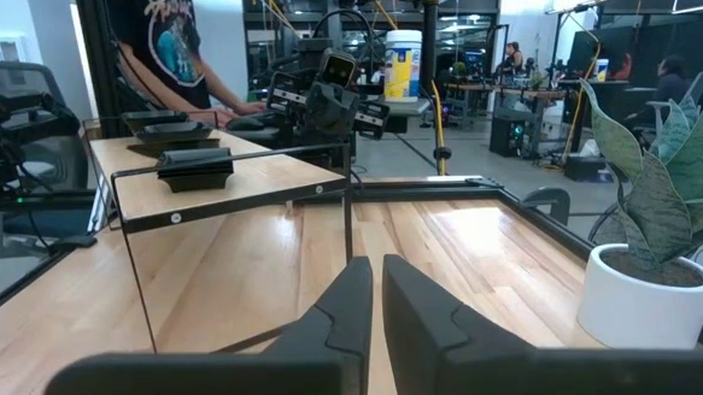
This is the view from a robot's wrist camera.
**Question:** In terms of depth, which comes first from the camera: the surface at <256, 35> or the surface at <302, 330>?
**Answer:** surface at <302, 330>

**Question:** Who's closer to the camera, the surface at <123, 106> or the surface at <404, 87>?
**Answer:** surface at <123, 106>

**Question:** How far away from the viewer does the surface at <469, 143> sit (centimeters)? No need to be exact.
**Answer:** 534

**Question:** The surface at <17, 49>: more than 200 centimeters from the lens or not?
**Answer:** yes

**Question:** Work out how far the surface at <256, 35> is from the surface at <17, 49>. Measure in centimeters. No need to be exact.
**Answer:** 235

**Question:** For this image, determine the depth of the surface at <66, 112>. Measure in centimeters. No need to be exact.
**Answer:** 90

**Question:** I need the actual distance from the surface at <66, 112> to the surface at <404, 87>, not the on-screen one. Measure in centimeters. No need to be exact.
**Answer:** 91

